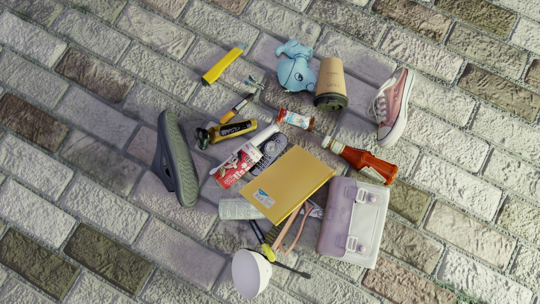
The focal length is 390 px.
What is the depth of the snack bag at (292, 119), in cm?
104.9
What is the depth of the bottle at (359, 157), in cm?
100.9
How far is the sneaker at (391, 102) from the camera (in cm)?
101.5
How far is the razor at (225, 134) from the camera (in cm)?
102.9
